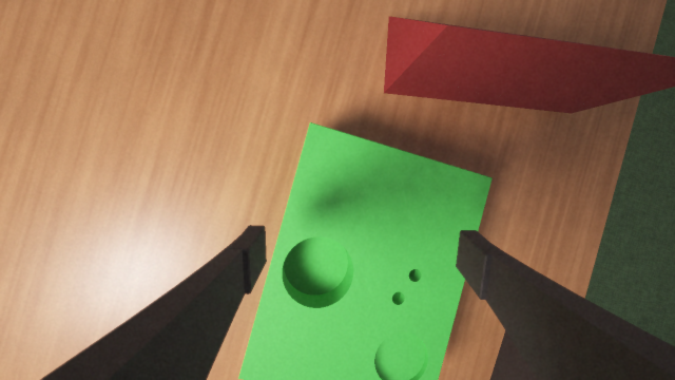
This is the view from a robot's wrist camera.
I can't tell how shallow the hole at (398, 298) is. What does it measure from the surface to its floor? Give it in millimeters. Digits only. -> 7
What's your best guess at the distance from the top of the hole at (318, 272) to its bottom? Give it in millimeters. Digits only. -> 21
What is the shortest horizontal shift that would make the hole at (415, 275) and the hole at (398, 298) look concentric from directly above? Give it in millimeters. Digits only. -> 16
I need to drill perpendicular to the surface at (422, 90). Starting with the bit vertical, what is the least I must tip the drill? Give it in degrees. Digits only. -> 90
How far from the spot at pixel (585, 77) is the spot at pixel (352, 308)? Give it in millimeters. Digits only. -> 188
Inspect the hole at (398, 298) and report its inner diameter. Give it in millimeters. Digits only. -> 8
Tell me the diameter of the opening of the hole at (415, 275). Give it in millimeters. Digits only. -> 8
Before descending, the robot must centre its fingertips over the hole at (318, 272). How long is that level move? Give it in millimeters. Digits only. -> 28
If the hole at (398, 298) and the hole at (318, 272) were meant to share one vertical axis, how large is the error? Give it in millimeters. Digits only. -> 49
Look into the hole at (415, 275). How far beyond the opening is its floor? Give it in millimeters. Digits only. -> 10
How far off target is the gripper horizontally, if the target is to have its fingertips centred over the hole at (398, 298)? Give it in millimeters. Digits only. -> 50
